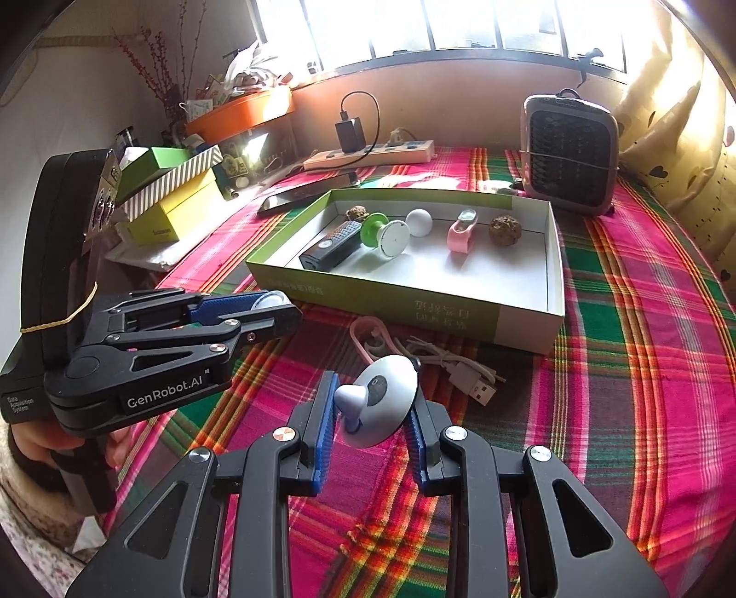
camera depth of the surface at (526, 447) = 0.116 metres
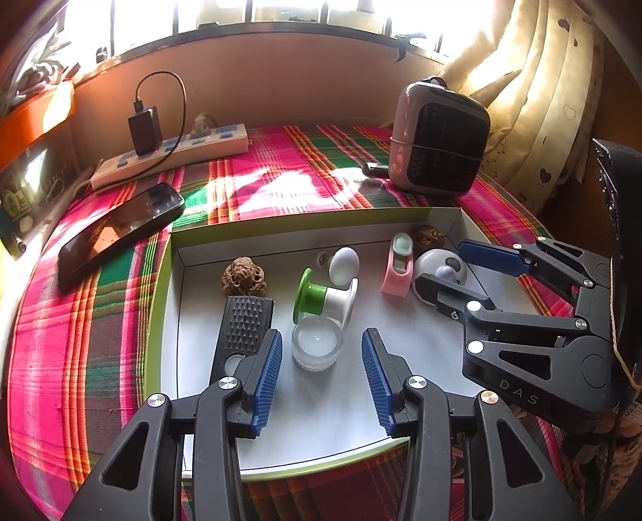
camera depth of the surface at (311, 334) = 0.127 metres
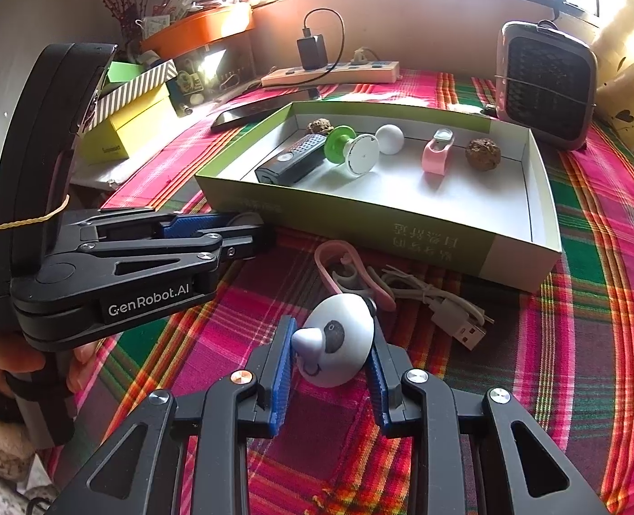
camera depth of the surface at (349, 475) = 0.089 metres
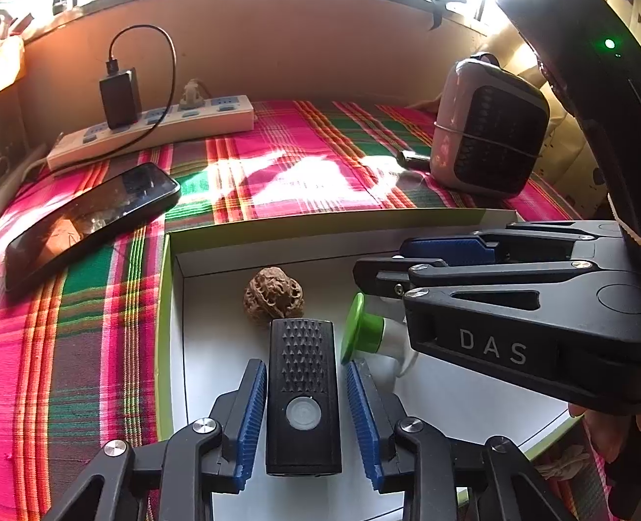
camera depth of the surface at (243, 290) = 0.161 metres
